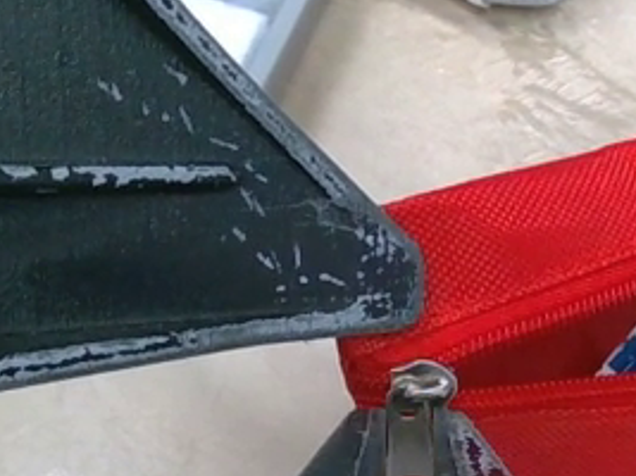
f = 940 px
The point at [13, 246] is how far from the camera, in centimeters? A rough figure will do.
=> About 12cm
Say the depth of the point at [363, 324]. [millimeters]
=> About 138mm
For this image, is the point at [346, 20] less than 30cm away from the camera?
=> No
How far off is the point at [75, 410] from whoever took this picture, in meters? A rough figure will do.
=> About 0.34m
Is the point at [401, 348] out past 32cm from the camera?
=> No
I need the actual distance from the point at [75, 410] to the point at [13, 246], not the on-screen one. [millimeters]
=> About 235mm
